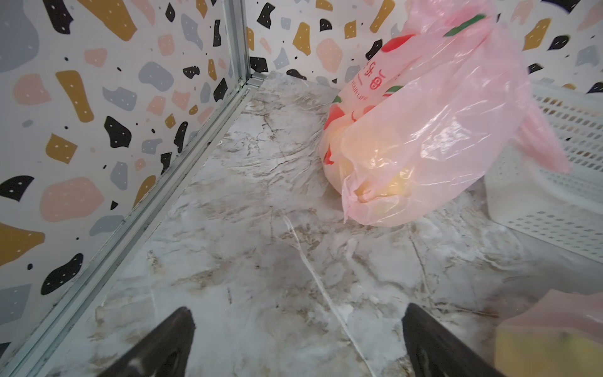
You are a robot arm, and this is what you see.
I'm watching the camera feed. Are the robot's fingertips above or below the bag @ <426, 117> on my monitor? below
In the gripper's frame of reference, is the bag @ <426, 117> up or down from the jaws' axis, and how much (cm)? 6.1 centimetres up
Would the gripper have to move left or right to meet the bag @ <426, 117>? right
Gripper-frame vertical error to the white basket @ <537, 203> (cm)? 3.0 centimetres down
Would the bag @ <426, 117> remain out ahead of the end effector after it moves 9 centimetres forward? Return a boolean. true
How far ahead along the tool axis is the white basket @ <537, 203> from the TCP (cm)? 15.5 centimetres
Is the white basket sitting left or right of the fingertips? right
